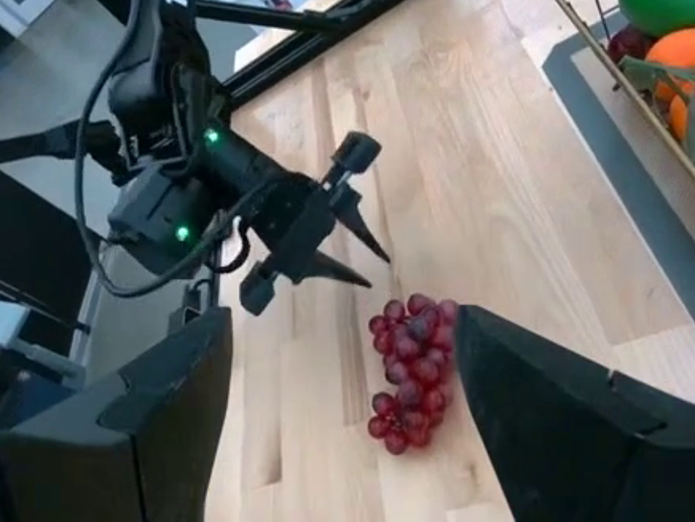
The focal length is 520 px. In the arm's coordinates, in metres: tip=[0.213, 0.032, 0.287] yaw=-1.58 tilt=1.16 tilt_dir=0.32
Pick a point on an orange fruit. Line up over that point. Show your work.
Orange fruit: at (692, 48)
Spot straight below the gripper: below the image
Offset right in the image ≈ 0.146 m
Offset up in the image ≈ 0.238 m
Image right, in the arm's axes = (cos(yaw), sin(yaw)) = (cos(-1.58), sin(-1.58)) = (-0.009, -1.000)
Image up, in the arm's axes = (-sin(yaw), cos(yaw)) = (1.000, -0.009)
Move = offset right × image right + offset up × image up = 0.146 × (-0.009, -1.000) + 0.238 × (1.000, -0.009) = (0.237, -0.148) m
Goal = tip + move = (0.213, 0.032) + (0.237, -0.148) = (0.450, -0.116) m
Distance to move = √(0.237² + (-0.148)²) = 0.279 m
Lined up to begin with (within 0.02 m)? 0.279 ≥ 0.02, so no
